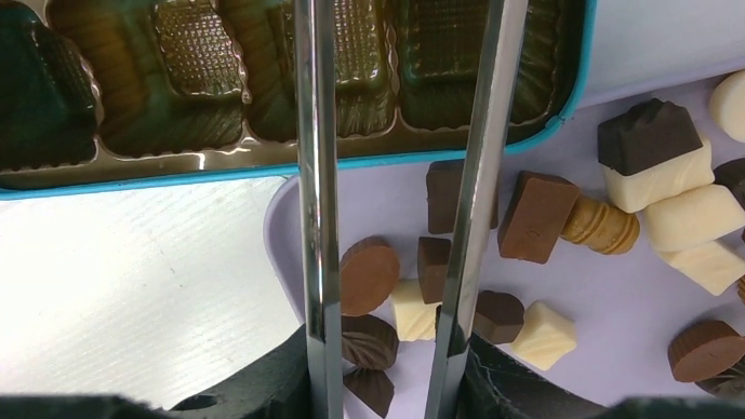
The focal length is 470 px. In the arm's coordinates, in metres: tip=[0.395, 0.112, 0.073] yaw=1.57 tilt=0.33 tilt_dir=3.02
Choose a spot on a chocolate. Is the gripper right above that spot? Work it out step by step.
Chocolate: at (643, 135)
Going straight down, the gripper lands at: (381, 225)
Offset right in the picture ≈ 0.089 m
Offset up in the picture ≈ 0.046 m
Picture right, in the arm's axes = (cos(yaw), sin(yaw)) = (cos(1.57), sin(1.57)) = (0.001, 1.000)
Picture up, in the arm's axes = (-sin(yaw), cos(yaw)) = (-1.000, 0.001)
Move = offset right × picture right + offset up × picture up = 0.089 × (0.001, 1.000) + 0.046 × (-1.000, 0.001) = (-0.046, 0.089) m
Goal = tip + move = (0.395, 0.112) + (-0.046, 0.089) = (0.349, 0.201) m
Distance to move = √((-0.046)² + 0.089²) = 0.100 m
Lined up (within 0.02 m)? 0.100 ≥ 0.02, so no
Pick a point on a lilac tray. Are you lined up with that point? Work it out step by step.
Lilac tray: at (616, 313)
Going straight down, the gripper lands at: (381, 225)
Offset right in the picture ≈ 0.116 m
Offset up in the picture ≈ -0.051 m
Picture right, in the arm's axes = (cos(yaw), sin(yaw)) = (cos(1.57), sin(1.57)) = (0.001, 1.000)
Picture up, in the arm's axes = (-sin(yaw), cos(yaw)) = (-1.000, 0.001)
Move = offset right × picture right + offset up × picture up = 0.116 × (0.001, 1.000) + (-0.051) × (-1.000, 0.001) = (0.051, 0.116) m
Goal = tip + move = (0.395, 0.112) + (0.051, 0.116) = (0.446, 0.228) m
Distance to move = √(0.051² + 0.116²) = 0.127 m
Lined up (within 0.02 m)? 0.127 ≥ 0.02, so no
